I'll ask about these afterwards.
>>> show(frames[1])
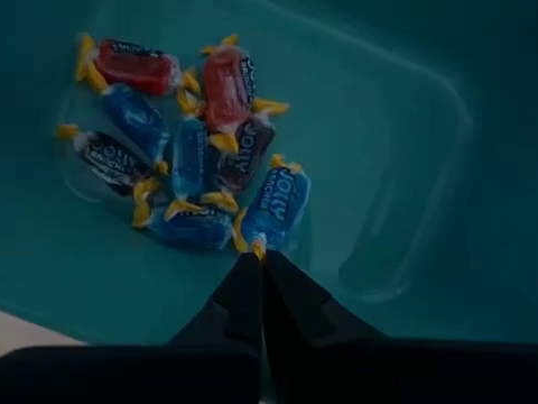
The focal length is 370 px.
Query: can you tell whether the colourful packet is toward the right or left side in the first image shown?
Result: left
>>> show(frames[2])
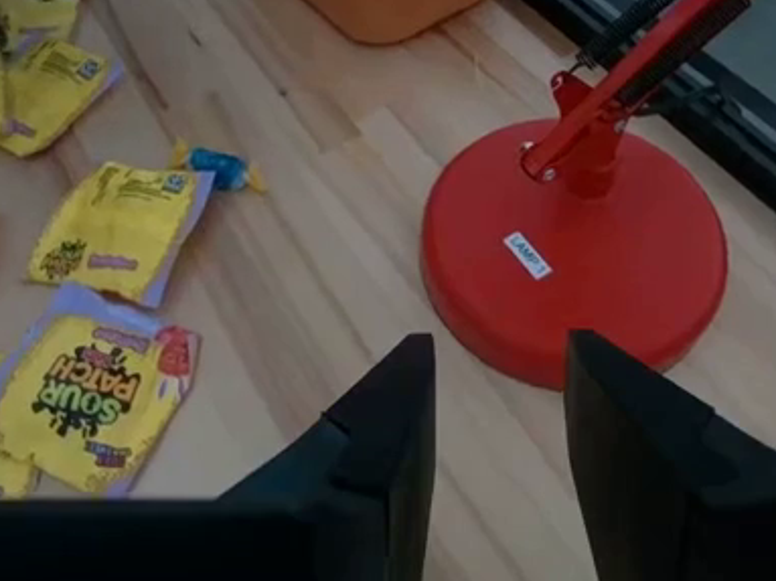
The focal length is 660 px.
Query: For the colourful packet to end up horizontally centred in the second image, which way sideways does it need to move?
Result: right
